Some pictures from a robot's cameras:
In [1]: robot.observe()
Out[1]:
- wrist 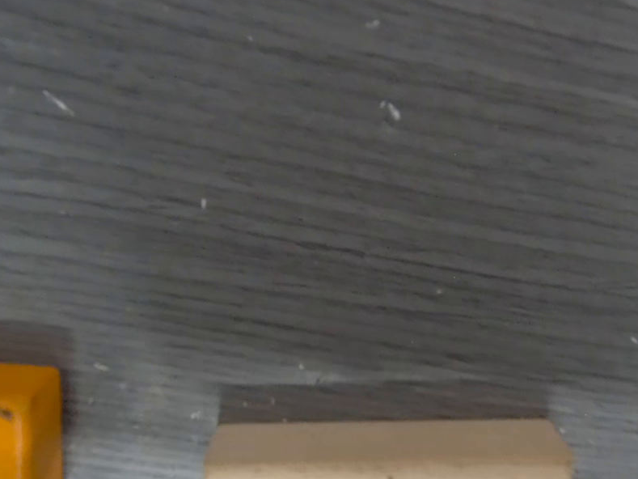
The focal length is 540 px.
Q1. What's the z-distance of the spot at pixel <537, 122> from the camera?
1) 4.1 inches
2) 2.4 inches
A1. 1

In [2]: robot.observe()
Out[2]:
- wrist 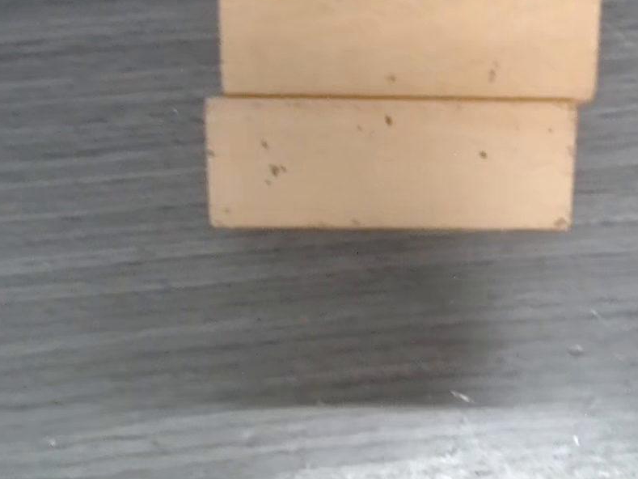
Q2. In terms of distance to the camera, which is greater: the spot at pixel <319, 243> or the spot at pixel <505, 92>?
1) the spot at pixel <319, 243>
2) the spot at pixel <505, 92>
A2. 1

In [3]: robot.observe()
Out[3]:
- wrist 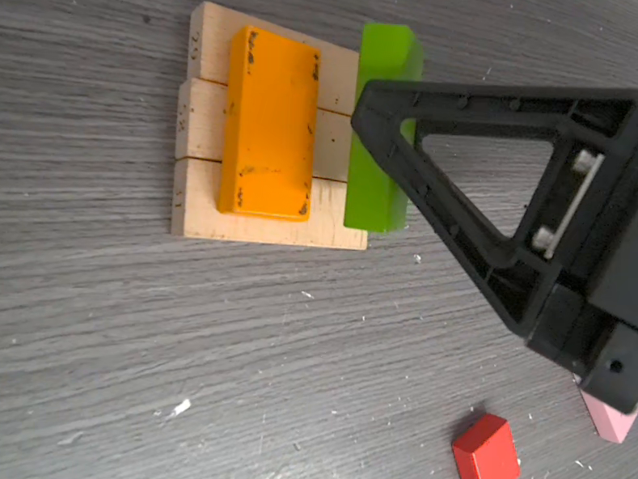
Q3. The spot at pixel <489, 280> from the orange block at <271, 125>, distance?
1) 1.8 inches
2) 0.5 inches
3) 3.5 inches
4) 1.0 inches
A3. 3

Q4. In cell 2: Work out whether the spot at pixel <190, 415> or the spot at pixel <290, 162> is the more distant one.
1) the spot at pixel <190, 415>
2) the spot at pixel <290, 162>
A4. 1

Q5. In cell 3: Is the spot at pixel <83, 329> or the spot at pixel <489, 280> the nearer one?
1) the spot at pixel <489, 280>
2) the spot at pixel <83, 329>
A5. 1

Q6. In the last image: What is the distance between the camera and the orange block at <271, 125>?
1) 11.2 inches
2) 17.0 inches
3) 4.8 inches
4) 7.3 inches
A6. 4

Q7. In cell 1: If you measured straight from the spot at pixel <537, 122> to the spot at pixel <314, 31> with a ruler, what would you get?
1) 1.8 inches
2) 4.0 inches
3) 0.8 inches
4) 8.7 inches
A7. 1

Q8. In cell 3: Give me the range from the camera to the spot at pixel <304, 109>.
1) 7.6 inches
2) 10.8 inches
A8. 1

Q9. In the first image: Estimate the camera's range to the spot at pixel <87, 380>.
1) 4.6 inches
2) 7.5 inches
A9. 1

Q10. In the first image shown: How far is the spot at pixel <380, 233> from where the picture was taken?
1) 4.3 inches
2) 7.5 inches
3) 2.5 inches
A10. 1

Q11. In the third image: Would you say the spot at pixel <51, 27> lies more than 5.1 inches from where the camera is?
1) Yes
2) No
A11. 1

